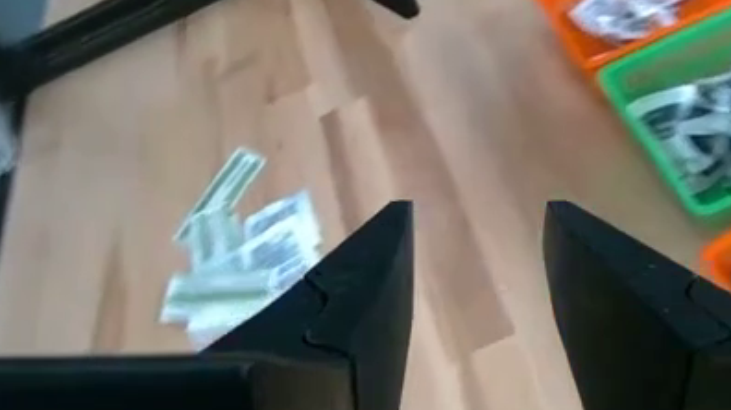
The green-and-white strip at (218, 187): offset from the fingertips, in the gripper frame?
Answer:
Left by 185 millimetres, down by 169 millimetres, forward by 345 millimetres.
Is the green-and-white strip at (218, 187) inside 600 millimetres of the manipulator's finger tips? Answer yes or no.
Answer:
Yes.
